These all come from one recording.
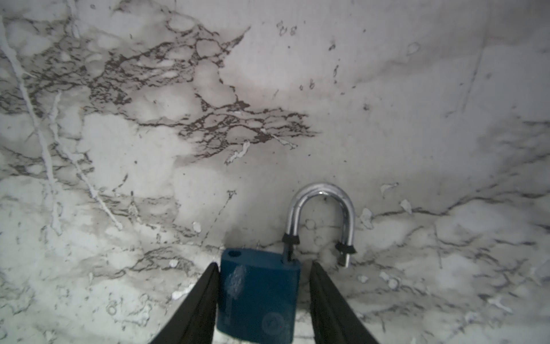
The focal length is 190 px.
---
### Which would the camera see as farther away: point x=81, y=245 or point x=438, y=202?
Point x=81, y=245

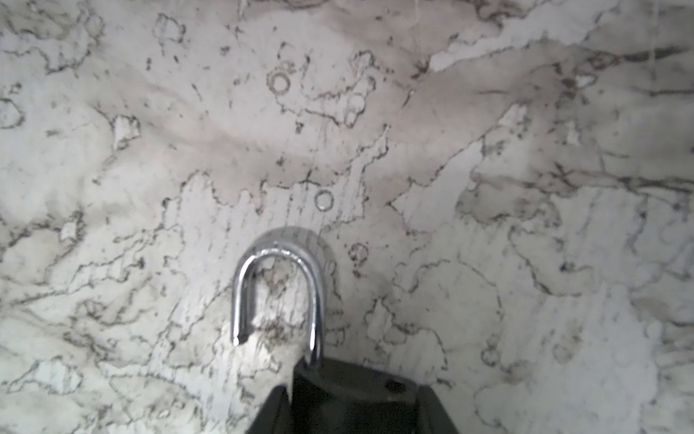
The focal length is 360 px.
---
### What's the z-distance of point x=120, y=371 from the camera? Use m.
0.112 m

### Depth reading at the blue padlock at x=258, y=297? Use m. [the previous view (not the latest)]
0.087 m

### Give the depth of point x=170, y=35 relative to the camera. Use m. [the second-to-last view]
0.098 m

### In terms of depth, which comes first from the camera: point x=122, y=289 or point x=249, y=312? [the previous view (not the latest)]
Point x=249, y=312

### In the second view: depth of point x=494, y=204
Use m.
0.090 m

